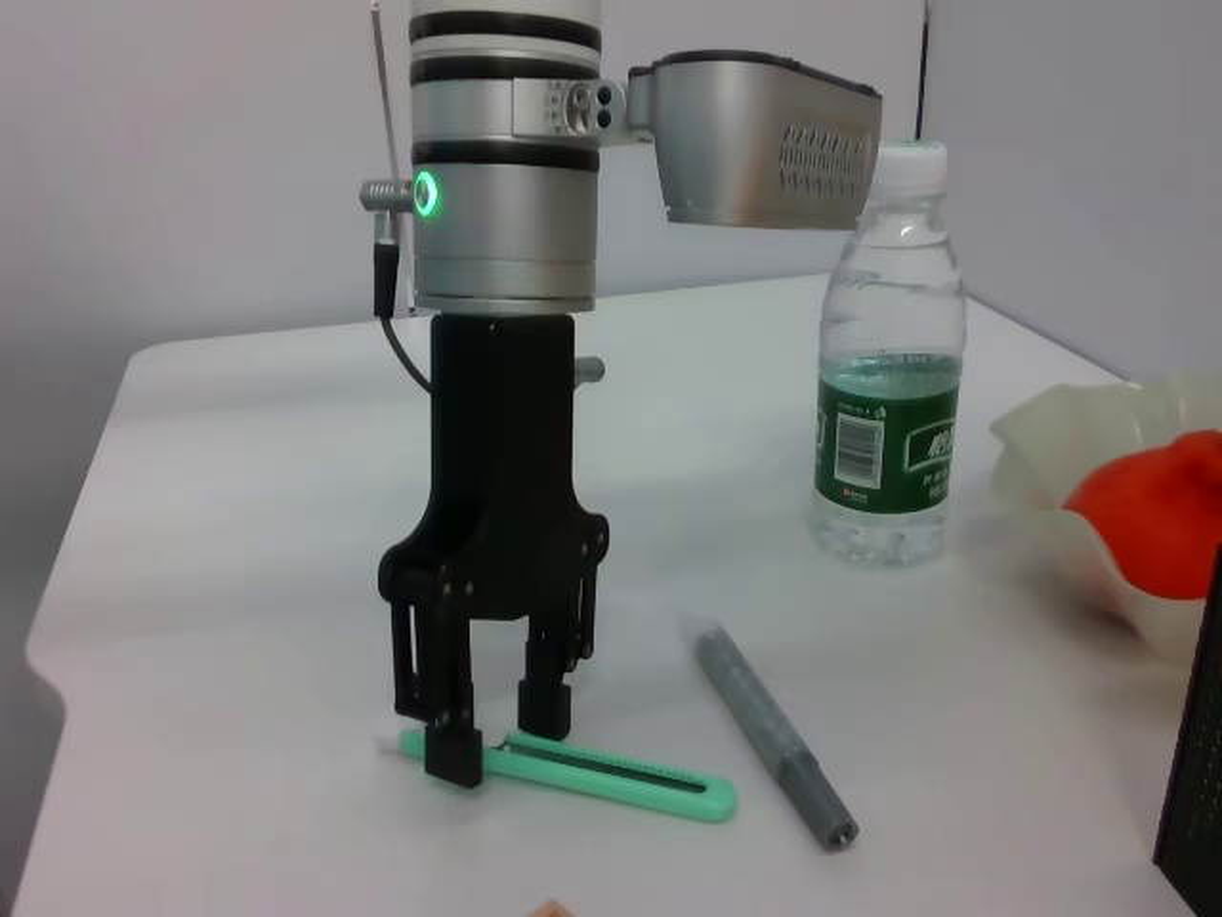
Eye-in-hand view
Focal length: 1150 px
Prompt: Edge to edge, how wide is the bottle, in centimeters?
Response: 5.9 cm or so.

Prompt: Which one is closer up, the green art knife or the bottle?
Response: Looks like the green art knife.

Prompt: What's your best estimate of how long the bottle is, in centimeters?
Response: Estimated 18.1 cm.

